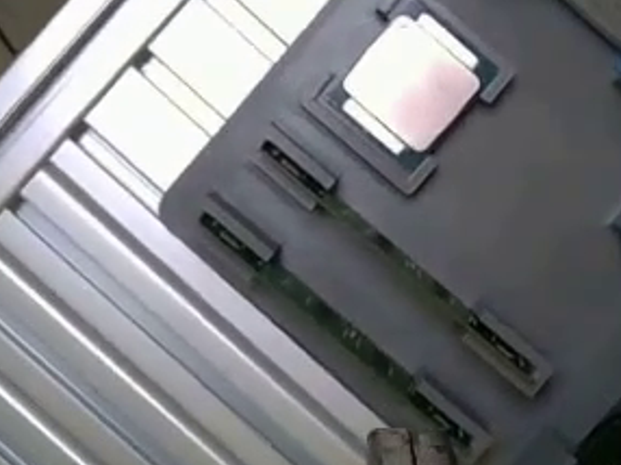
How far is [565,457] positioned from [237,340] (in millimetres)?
137

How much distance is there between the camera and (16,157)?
0.358 meters

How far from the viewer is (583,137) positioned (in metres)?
0.337

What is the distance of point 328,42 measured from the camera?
13.40 inches

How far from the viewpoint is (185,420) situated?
36.2 cm

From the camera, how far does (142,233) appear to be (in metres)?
0.357

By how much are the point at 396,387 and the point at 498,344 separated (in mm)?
43

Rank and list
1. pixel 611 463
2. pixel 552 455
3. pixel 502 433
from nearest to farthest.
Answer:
pixel 611 463 → pixel 552 455 → pixel 502 433

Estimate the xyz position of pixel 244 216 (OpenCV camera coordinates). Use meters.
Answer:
(-0.026, -0.007, 0.342)

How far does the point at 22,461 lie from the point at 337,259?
15.9 cm

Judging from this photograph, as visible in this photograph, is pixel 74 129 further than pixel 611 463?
Yes

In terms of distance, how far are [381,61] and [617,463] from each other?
6.58 inches

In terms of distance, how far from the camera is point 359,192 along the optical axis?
1.124ft

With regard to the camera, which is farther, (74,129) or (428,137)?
(74,129)

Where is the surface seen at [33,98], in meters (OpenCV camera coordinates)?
(-0.116, -0.056, 0.361)

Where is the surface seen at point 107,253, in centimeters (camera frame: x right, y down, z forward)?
(-8.4, 0.8, 35.9)

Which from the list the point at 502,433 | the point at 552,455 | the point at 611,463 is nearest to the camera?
the point at 611,463

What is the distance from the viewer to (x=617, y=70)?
1.097 ft

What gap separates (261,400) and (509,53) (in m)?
0.174

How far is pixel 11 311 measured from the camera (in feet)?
1.193

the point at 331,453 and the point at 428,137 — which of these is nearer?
the point at 428,137

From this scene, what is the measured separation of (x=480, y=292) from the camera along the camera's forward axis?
342 millimetres

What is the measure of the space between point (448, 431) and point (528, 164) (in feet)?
0.360
